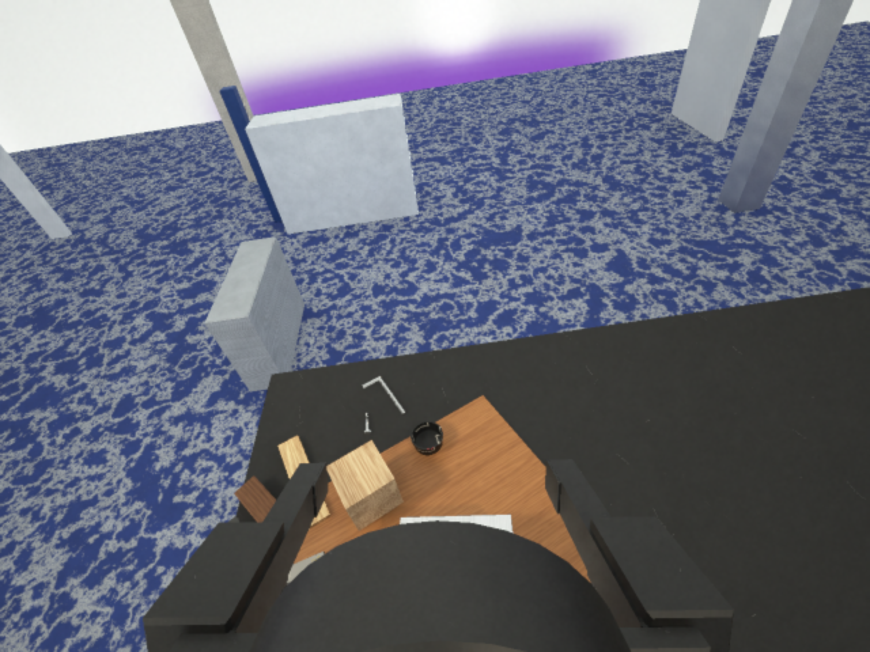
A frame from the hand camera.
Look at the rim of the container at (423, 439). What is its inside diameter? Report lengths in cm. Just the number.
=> 3.2
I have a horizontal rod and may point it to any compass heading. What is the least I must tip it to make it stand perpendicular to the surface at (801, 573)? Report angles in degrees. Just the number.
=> 90
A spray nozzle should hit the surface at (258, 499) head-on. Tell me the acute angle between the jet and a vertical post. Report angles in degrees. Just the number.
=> 0
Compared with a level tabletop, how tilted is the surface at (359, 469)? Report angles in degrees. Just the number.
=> 0
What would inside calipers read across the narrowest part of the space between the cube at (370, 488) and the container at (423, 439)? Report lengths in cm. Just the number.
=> 3.7
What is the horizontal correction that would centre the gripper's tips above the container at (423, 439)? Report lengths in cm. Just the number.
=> 17.0
